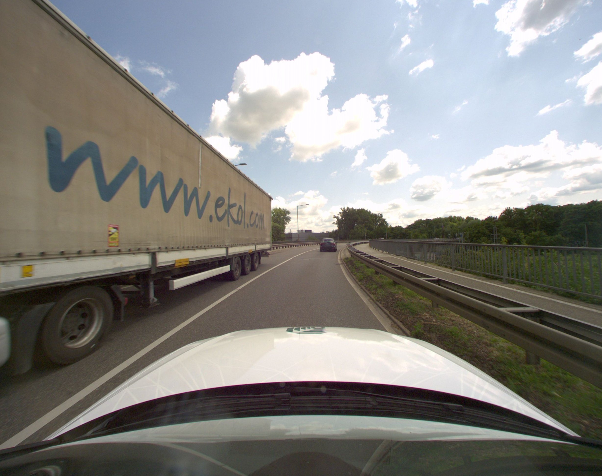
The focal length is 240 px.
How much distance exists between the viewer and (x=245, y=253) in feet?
30.6

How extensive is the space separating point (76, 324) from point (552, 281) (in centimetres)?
827

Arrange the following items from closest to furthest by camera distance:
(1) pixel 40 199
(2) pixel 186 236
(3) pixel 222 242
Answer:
(1) pixel 40 199, (2) pixel 186 236, (3) pixel 222 242

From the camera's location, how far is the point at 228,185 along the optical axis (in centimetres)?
784

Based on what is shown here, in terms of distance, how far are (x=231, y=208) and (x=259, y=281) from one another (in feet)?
9.12

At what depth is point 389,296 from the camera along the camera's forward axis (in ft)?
18.1

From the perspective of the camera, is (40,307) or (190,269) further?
(190,269)

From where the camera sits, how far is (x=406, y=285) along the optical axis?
16.3ft

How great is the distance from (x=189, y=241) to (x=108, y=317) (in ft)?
7.49

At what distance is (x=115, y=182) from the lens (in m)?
3.51

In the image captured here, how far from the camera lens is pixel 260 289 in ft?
24.8

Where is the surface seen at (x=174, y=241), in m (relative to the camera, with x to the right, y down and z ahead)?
(-2.57, 0.08, 4.85)

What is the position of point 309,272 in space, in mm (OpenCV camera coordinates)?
(371, 1552, 10716)

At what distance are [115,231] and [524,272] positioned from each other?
27.4 feet

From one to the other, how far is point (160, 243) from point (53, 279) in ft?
5.98

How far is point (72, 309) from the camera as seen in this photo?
9.48 feet

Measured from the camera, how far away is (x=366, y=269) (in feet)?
30.8

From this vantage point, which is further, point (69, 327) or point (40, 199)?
point (69, 327)

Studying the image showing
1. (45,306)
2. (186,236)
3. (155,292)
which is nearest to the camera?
(45,306)

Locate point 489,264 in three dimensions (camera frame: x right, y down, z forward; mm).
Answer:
(5390, 742, 6774)

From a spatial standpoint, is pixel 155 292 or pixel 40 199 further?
pixel 155 292

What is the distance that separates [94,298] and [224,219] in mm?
4333

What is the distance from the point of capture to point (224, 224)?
7.43 metres
